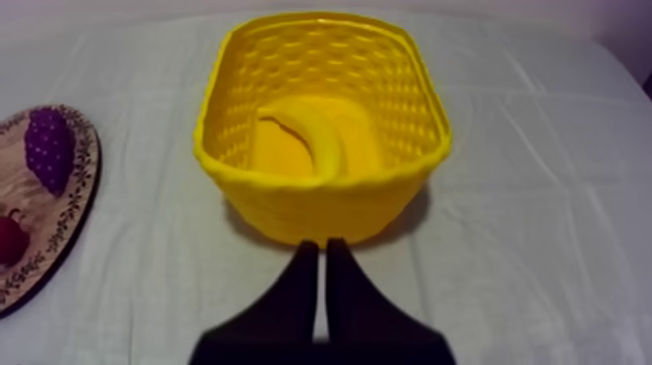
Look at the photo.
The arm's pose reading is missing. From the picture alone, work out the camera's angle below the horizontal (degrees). ~53°.
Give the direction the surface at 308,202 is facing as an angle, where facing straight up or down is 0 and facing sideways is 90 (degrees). ~84°.
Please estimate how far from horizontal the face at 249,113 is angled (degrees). ~72°.
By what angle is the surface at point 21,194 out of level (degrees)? ~2°.
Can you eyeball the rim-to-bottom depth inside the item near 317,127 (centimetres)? ~10 cm.
